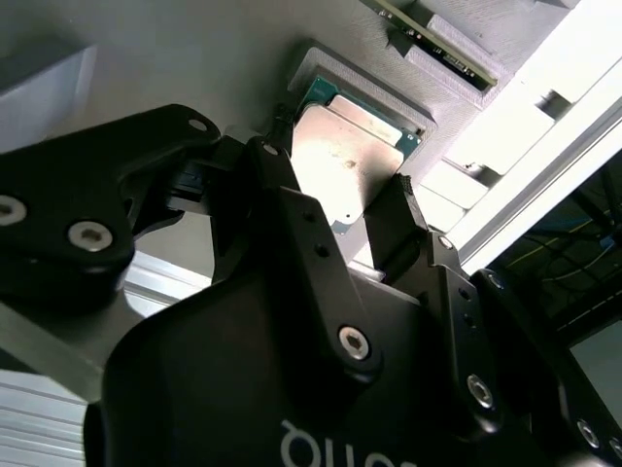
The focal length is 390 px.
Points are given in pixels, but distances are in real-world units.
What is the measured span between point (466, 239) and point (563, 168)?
56mm

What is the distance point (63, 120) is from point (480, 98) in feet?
0.501

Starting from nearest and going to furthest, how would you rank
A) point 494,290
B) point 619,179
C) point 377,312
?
1. point 377,312
2. point 494,290
3. point 619,179

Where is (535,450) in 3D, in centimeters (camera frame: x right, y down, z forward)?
(4.7, 4.5, 7.9)

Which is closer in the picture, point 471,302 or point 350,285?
point 350,285

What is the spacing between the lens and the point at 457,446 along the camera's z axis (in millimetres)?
71

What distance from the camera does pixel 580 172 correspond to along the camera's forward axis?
17.9 cm

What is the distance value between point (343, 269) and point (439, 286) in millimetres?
34

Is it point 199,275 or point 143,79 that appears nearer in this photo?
point 143,79

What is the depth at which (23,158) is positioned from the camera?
0.235 ft

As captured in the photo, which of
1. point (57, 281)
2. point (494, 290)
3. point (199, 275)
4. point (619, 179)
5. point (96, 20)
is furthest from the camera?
point (619, 179)

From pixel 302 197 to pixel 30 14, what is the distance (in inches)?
4.85

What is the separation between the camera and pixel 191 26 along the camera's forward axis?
13.7cm

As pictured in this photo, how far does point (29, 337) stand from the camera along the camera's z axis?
0.063m

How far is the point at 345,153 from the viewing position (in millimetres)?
147

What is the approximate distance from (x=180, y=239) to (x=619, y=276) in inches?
65.29

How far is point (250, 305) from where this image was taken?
0.248 feet

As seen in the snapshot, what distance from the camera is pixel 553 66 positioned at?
5.98 inches

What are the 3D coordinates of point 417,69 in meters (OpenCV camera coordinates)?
(0.041, -0.062, 0.146)

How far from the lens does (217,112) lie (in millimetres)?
156

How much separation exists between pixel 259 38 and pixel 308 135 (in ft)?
0.129

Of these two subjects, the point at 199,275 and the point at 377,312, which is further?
the point at 199,275

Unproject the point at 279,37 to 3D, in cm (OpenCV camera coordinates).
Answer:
(-1.1, -7.1, 13.9)
